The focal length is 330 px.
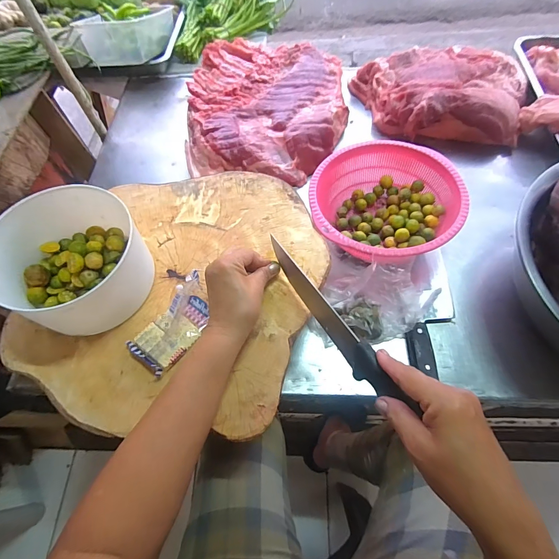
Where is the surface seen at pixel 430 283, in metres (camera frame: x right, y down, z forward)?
(0.246, 0.006, 0.538)

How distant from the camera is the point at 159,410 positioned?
32.1 cm

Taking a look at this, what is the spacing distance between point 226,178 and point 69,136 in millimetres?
448

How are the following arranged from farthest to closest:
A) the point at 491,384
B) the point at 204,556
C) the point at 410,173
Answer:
the point at 410,173, the point at 491,384, the point at 204,556

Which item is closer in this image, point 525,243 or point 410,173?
point 525,243

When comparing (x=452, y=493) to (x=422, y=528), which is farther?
(x=422, y=528)

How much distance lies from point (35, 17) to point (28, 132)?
189 mm

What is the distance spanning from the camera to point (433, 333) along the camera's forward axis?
50.3cm

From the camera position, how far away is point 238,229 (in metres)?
0.49

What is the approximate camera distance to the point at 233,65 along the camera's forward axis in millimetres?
734

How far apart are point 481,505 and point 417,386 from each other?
8.6cm

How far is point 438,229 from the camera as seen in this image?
1.760 feet

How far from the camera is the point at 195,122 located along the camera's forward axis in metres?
0.66

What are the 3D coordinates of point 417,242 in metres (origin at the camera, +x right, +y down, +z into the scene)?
(0.219, -0.059, 0.524)

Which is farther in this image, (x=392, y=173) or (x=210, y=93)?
(x=210, y=93)

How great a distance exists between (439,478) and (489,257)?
43.1 centimetres

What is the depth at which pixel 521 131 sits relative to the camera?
0.66 meters

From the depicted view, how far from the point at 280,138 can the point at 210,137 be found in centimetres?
13.6

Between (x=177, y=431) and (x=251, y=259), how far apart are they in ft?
0.67

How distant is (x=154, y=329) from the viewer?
0.41 meters

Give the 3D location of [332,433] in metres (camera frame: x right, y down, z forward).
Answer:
(0.131, 0.386, 0.827)

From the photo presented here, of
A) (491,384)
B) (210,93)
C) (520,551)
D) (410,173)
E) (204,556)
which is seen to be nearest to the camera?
(520,551)

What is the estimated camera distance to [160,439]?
0.30 m
